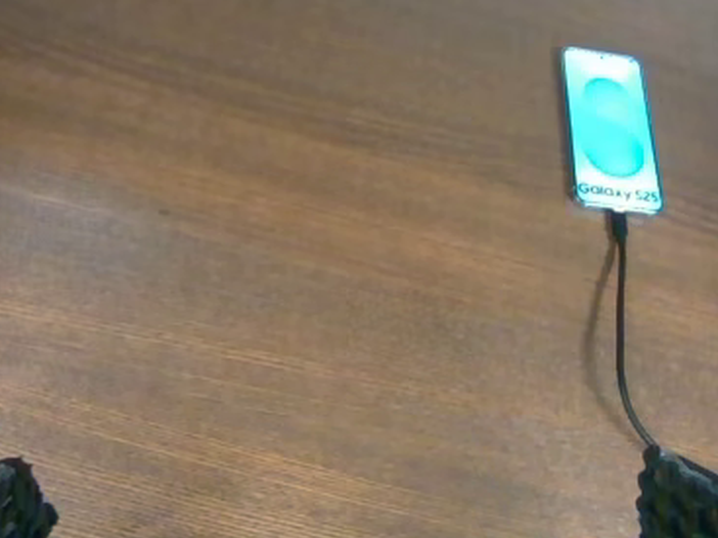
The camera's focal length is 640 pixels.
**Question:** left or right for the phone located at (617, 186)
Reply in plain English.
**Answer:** To reach the phone located at (617, 186), the hand has to go right.

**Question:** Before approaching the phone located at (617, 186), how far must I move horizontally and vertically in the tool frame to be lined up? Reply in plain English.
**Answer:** To line the gripper up with the phone located at (617, 186) in its own frame, it should move 0.202 meters to the right and 0.083 meters down.

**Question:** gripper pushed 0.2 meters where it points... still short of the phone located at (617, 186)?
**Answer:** yes

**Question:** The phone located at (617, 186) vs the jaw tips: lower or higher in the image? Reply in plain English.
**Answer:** The phone located at (617, 186) is higher in the image.

